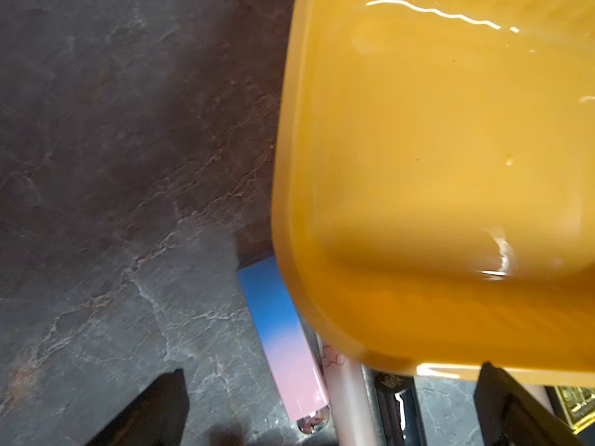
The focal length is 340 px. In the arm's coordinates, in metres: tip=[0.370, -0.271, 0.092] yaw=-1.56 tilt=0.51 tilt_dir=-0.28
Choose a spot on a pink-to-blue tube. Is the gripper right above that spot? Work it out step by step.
Pink-to-blue tube: at (283, 339)
Where the gripper would land: (307, 303)
Error right in the image ≈ -0.012 m
Error up in the image ≈ -0.010 m
Image right, in the arm's axes = (cos(yaw), sin(yaw)) = (cos(-1.56), sin(-1.56)) = (0.011, -1.000)
Image up, in the arm's axes = (-sin(yaw), cos(yaw)) = (1.000, 0.011)
Move = error right · image right + error up · image up = -0.012 · (0.011, -1.000) + (-0.010) · (1.000, 0.011) = (-0.010, 0.012) m
Goal = tip + move = (0.370, -0.271) + (-0.010, 0.012) = (0.360, -0.259) m
Length of the move = √((-0.010)² + 0.012²) = 0.016 m
Lined up (within 0.02 m)? 0.016 < 0.02, so yes
